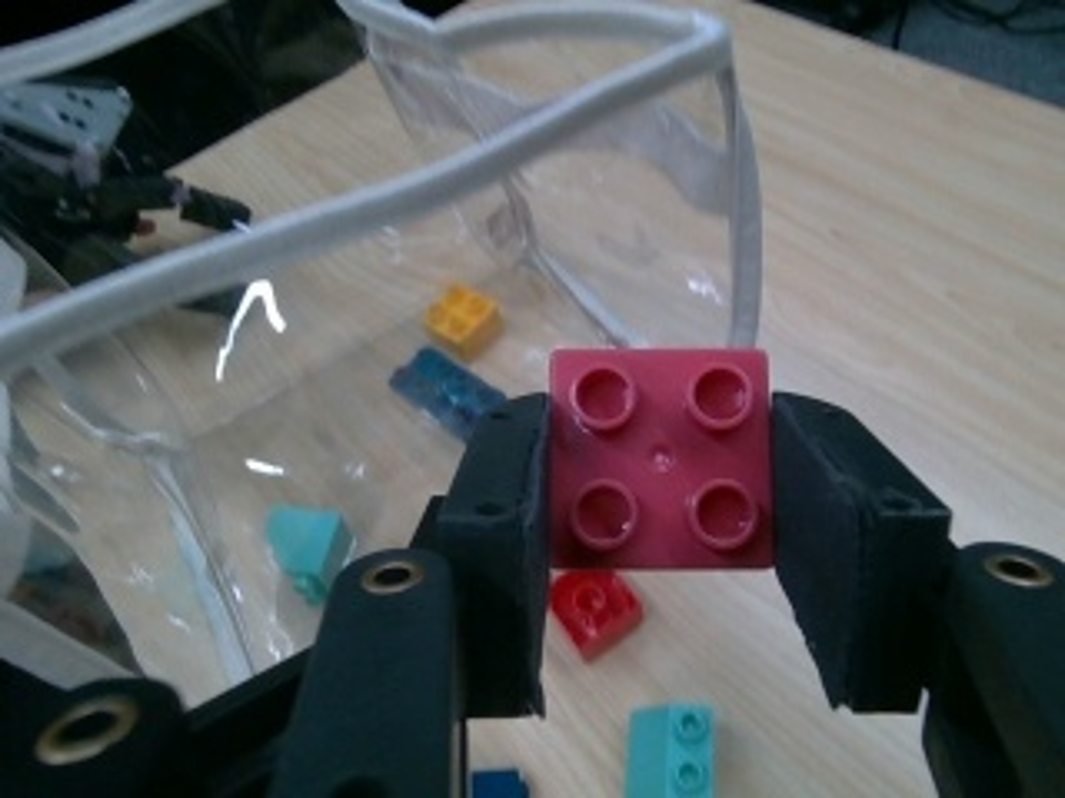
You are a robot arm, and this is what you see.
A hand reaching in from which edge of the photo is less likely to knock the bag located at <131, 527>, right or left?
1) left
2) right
2) right

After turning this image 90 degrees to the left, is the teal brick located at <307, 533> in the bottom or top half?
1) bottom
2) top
1) bottom

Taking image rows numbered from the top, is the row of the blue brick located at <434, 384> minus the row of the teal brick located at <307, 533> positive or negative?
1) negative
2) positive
1) negative

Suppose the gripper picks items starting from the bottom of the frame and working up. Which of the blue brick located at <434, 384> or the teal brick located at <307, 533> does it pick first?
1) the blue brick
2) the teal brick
2) the teal brick

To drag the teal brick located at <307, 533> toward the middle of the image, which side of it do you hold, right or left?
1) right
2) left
1) right

